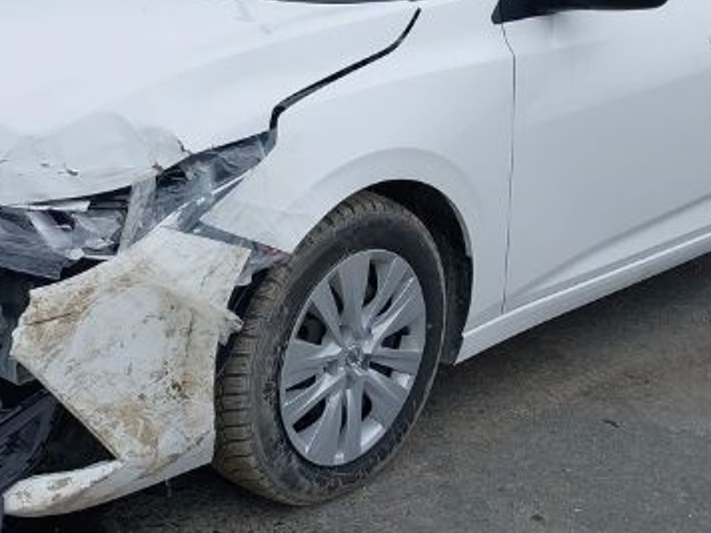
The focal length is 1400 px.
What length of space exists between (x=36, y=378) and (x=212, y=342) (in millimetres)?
382

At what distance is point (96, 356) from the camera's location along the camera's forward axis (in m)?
2.80

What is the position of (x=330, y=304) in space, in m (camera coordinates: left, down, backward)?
(0.06, 0.09, -3.25)

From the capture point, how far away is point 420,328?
139 inches

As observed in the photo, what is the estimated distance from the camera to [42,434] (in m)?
2.86

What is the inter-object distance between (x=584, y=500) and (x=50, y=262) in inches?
61.6

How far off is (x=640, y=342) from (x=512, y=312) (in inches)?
36.8

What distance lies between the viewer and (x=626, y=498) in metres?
3.64

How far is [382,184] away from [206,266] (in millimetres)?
612

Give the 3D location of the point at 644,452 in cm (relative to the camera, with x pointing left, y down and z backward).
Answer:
(-78, 50, -389)

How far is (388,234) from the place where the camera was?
3319mm

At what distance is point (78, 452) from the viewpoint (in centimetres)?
292

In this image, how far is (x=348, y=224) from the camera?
3.19 m

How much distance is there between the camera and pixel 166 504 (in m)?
3.42

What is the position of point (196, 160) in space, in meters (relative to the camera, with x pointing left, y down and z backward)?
(0.34, -0.23, -2.95)

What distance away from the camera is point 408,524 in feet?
11.2

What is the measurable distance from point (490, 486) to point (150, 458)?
3.42 ft

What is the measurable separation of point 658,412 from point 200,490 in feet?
4.65
